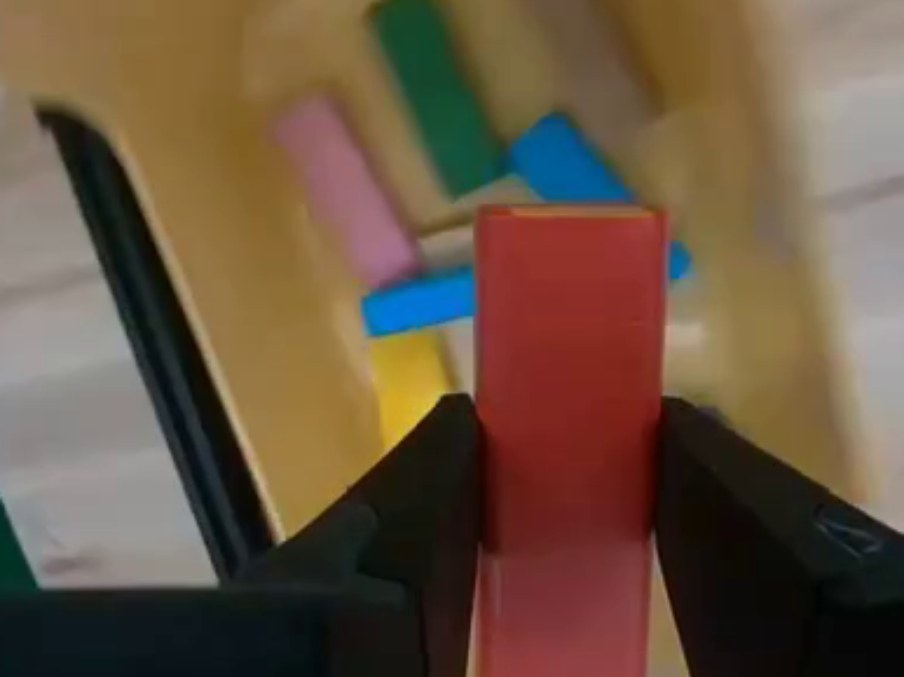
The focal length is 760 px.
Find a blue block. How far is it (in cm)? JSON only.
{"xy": [563, 167], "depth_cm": 27.0}
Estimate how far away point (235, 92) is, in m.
0.28
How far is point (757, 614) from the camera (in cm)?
6.7
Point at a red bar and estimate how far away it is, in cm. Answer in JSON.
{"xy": [567, 256], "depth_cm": 8.9}
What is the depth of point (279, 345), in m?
0.28
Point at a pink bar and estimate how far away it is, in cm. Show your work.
Pixel: (312, 132)
Edges: (294, 103), (393, 281)
Size in the image = √((393 - 294)² + (281 - 103)²) = 204 px
Actual size ≈ 7.8 cm
Distance = focal length · actual size / size in the image = 760 · 7.8 / 204 = 29.1 cm
